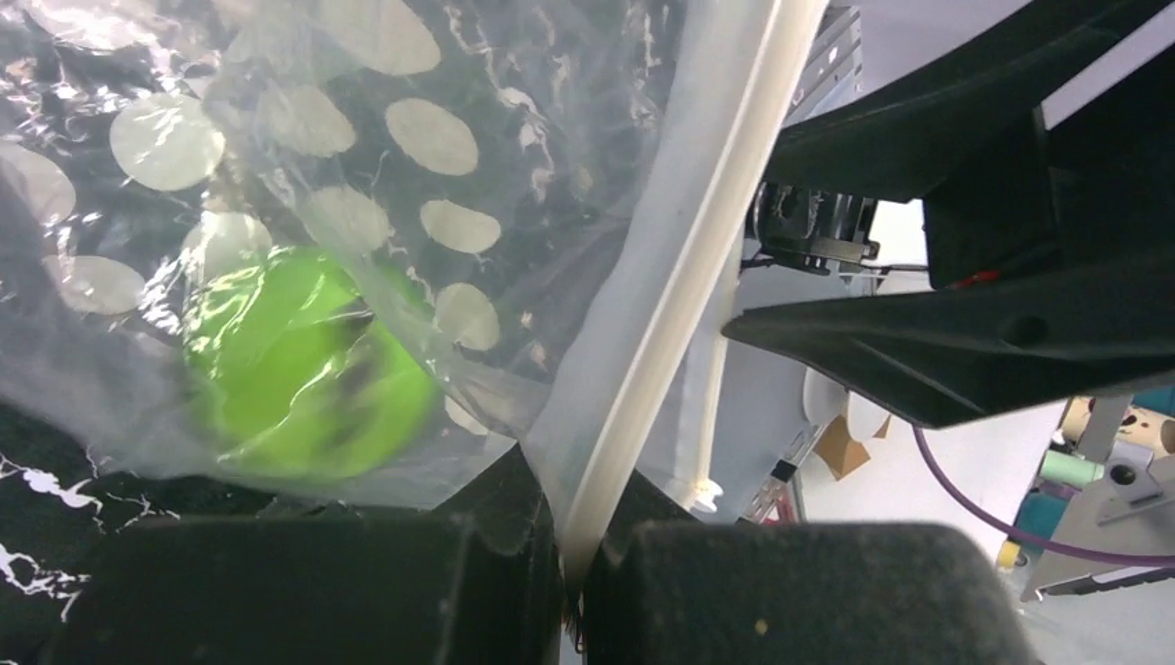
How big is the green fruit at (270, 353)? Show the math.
True size ≈ 13.2 cm
Opposite edges: (212, 281), (366, 470)
Apparent size = √((366 - 212)² + (470 - 281)²) = 244 px
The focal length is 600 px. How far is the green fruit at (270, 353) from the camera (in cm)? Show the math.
Distance from the camera = focal length · true size / apparent size = 600 · 13.2 / 244 = 32.5 cm
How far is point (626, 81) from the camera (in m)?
0.310
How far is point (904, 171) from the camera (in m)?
0.205
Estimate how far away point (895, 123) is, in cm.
18.6
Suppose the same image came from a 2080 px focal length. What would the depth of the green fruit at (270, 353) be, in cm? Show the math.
Distance from the camera = focal length · true size / apparent size = 2080 · 13.2 / 244 = 112.5 cm
